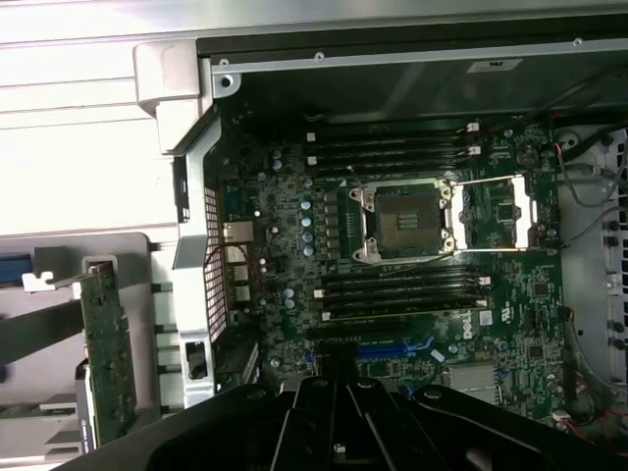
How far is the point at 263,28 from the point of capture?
357 mm

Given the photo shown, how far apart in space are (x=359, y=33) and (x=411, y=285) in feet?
0.728

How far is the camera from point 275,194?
1.143 feet

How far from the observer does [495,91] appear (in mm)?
287

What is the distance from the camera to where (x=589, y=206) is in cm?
35.0

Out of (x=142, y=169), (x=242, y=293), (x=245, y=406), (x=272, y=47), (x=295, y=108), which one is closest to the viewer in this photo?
(x=245, y=406)

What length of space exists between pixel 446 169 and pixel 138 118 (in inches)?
11.44

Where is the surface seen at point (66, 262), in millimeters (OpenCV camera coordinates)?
(-231, 21, 358)

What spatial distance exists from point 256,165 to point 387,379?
0.752 feet

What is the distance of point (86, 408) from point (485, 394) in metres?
0.337

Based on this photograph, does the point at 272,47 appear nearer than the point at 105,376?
Yes

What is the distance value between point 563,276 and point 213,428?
0.374m

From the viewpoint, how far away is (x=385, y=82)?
0.242m

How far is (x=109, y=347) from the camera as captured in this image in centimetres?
31.2

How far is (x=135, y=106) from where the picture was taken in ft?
1.188

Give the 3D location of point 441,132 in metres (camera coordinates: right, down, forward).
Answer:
(0.115, -0.097, 0.346)

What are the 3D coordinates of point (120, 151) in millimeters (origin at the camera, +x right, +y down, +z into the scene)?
(-183, -84, 364)

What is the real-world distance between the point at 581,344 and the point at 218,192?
0.360 metres

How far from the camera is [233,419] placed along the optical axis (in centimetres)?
9.1

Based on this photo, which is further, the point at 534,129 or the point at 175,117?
the point at 534,129

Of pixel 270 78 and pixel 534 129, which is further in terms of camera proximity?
pixel 534 129

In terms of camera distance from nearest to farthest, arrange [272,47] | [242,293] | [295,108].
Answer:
[272,47] → [295,108] → [242,293]

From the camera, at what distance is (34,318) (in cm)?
29.8
